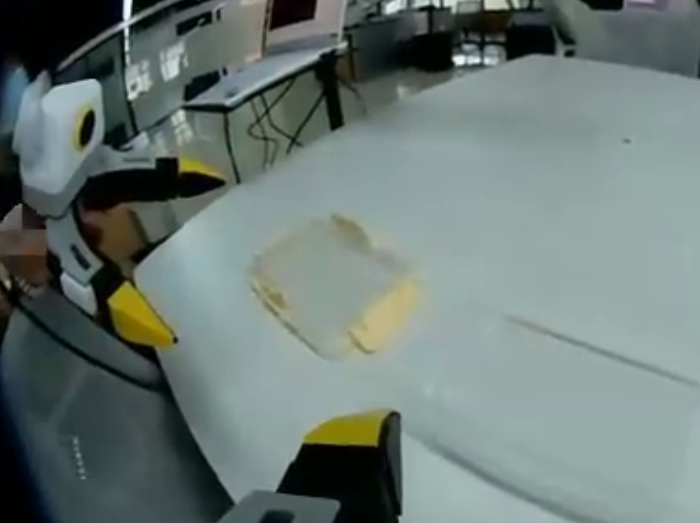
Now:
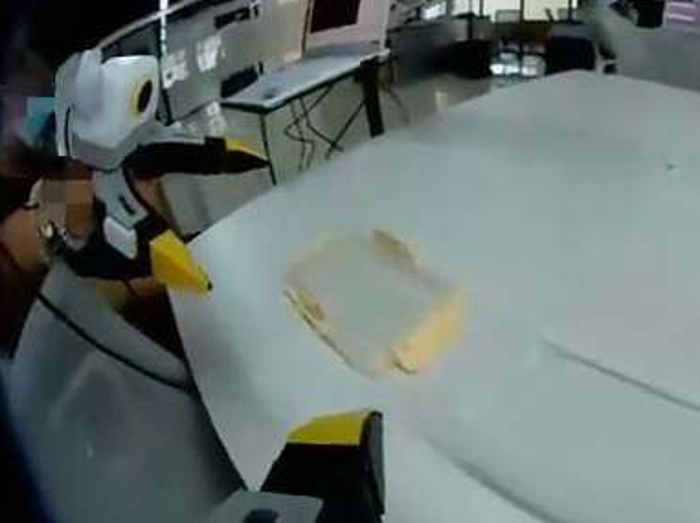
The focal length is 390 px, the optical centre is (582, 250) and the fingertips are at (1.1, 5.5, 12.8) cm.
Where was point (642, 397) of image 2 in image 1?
[609, 366]
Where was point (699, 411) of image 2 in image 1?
[670, 378]
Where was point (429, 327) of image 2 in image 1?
[386, 306]
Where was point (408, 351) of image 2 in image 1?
[366, 331]
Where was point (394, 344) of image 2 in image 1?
[353, 325]
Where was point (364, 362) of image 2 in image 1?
[325, 345]
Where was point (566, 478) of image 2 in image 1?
[538, 451]
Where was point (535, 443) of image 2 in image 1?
[502, 417]
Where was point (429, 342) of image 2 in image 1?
[388, 321]
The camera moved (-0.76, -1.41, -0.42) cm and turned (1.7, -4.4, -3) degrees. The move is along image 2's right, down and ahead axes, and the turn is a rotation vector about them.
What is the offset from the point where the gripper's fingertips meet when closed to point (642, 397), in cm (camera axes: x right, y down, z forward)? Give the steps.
Same point in image 1: (609, 366)
Lens distortion: too large to triangulate
Estimated depth ≈ 23.8 cm
Right of the camera ≈ 3.9 cm
Down from the camera ≈ 9.5 cm
Offset = (right, down, depth) − fingertips = (3.9, 9.5, 23.8) − (1.1, 5.5, 12.8) = (2.8, 4.0, 11.0) cm
Between the fingers? no
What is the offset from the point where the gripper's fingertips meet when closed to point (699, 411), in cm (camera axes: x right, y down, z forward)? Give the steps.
Same point in image 1: (670, 378)
Lens distortion: too large to triangulate
Estimated depth ≈ 22.9 cm
Right of the camera ≈ 7.6 cm
Down from the camera ≈ 10.5 cm
Offset = (right, down, depth) − fingertips = (7.6, 10.5, 22.9) − (1.1, 5.5, 12.8) = (6.5, 5.0, 10.1) cm
Between the fingers? no
